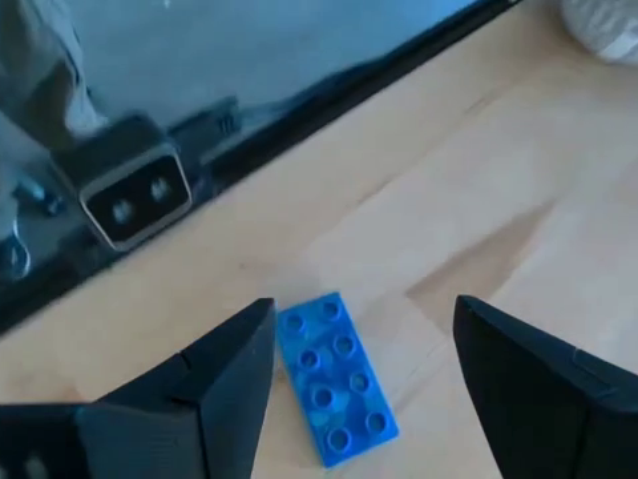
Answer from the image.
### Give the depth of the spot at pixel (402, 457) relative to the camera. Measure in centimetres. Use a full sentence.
The camera sees the spot at pixel (402, 457) at a depth of 18.4 cm.

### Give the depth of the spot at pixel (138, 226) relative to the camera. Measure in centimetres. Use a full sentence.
The camera sees the spot at pixel (138, 226) at a depth of 19.6 cm.

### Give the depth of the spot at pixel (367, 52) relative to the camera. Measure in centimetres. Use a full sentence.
The camera sees the spot at pixel (367, 52) at a depth of 29.3 cm.

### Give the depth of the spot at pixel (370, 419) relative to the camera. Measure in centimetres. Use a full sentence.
The camera sees the spot at pixel (370, 419) at a depth of 16.7 cm.

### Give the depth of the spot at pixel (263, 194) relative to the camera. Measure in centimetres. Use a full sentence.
The camera sees the spot at pixel (263, 194) at a depth of 23.4 cm.

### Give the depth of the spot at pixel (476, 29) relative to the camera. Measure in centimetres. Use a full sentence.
The camera sees the spot at pixel (476, 29) at a depth of 31.8 cm.

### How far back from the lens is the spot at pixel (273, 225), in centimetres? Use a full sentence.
The spot at pixel (273, 225) sits 22.6 cm from the camera.

